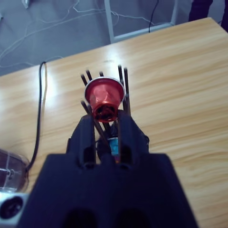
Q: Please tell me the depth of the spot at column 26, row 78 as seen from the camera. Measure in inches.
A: 18.4 inches
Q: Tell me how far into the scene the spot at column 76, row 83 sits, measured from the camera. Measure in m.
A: 0.421 meters
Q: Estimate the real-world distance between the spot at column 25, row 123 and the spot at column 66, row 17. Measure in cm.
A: 252.6 centimeters
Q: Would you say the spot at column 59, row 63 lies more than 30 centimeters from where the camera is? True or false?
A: true
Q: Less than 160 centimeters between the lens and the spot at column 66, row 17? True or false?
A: false
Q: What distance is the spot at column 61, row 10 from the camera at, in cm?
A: 242.7 centimeters
